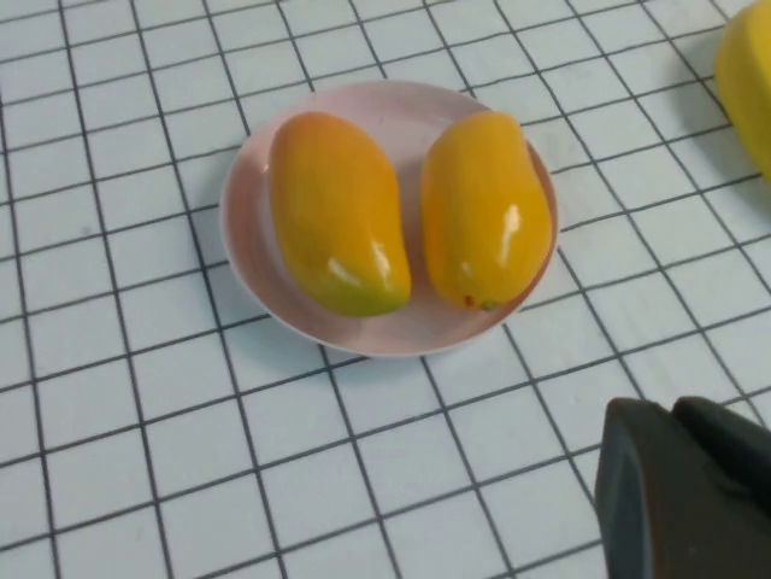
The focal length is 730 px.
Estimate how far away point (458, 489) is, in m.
0.347
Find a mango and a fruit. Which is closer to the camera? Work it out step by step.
Mango: pixel (742, 57), depth ≈ 43.7 cm
Fruit: pixel (335, 210), depth ≈ 35.4 cm
Compare the depths: 35.4 < 43.7
Answer: fruit
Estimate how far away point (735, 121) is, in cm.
44.0
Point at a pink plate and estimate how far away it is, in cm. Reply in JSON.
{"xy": [405, 115], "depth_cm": 45.6}
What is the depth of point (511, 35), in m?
0.495
